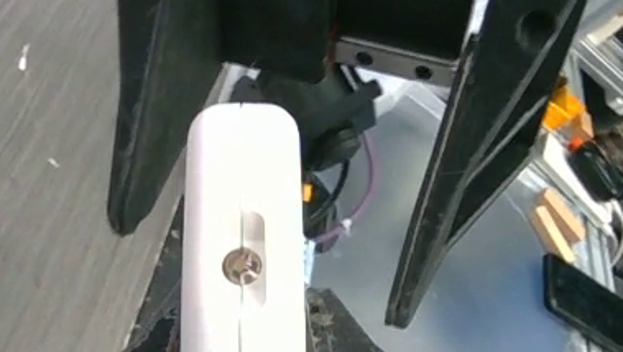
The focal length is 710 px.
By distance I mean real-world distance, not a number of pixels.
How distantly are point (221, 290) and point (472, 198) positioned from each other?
133mm

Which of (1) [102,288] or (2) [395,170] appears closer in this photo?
(1) [102,288]

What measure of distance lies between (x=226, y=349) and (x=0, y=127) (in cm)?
44.0

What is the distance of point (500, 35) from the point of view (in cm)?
16.9

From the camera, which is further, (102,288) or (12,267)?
(102,288)

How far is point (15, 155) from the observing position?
0.475 metres

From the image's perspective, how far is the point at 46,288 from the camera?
1.449 ft

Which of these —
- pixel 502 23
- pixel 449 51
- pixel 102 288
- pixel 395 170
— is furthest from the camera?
pixel 395 170

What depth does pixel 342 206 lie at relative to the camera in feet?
2.202

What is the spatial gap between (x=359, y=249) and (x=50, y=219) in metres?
0.291

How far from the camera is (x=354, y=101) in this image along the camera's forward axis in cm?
50.1

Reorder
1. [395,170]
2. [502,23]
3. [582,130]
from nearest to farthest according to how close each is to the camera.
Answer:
[502,23]
[395,170]
[582,130]

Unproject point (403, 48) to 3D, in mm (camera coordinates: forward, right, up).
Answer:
(227, 29, 40)

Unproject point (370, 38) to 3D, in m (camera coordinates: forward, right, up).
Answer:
(0.228, 0.018, 0.043)

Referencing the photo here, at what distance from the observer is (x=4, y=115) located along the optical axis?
1.593 feet

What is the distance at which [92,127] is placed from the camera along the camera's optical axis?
0.530 meters

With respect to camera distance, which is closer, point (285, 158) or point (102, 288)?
point (285, 158)

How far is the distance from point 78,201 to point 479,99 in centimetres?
37.8

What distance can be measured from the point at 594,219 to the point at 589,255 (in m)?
0.064

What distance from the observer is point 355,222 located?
67.2 centimetres

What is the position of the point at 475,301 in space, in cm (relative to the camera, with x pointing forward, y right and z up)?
(73.4, 16.8, -12.9)

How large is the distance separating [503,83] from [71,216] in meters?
0.377

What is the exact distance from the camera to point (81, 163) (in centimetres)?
50.8
